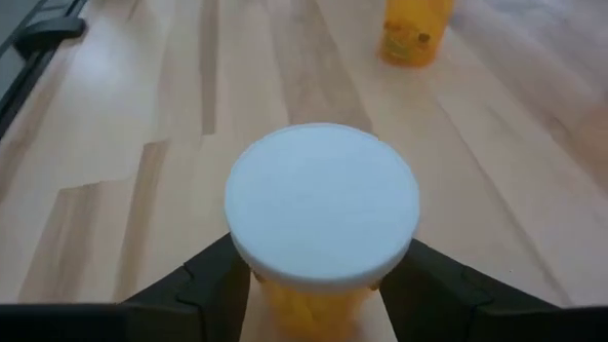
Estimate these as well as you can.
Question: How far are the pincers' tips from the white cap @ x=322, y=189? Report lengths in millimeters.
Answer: 40

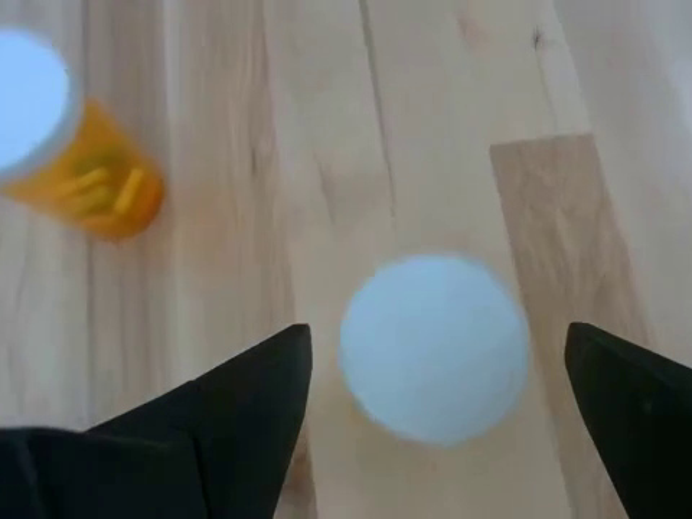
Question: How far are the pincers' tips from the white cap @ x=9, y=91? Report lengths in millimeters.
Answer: 133

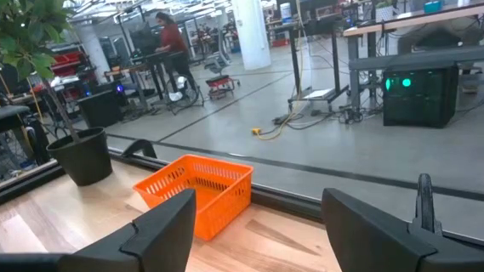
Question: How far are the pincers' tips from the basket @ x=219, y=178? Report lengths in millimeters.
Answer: 319

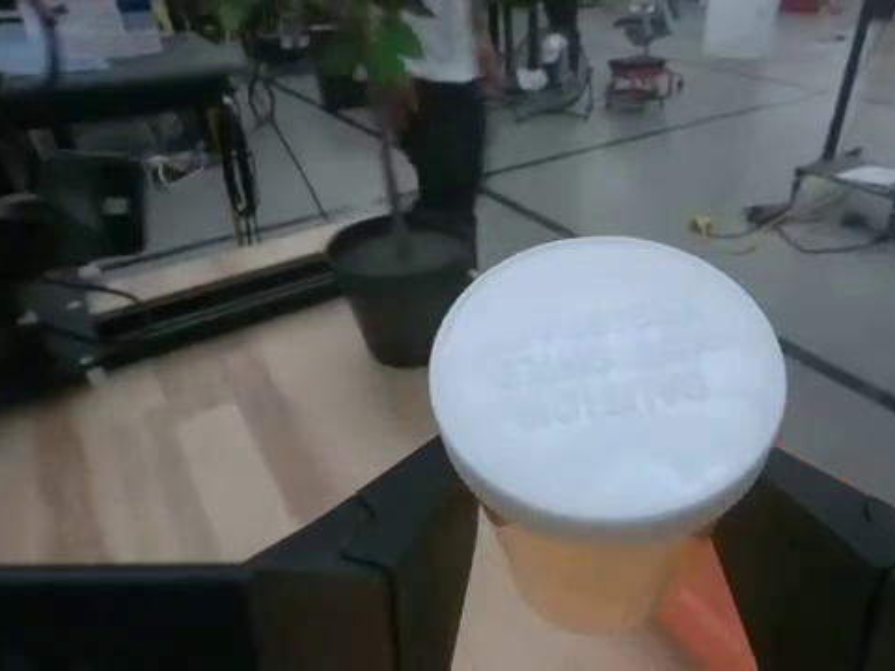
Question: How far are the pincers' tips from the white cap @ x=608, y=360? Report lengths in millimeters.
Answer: 37

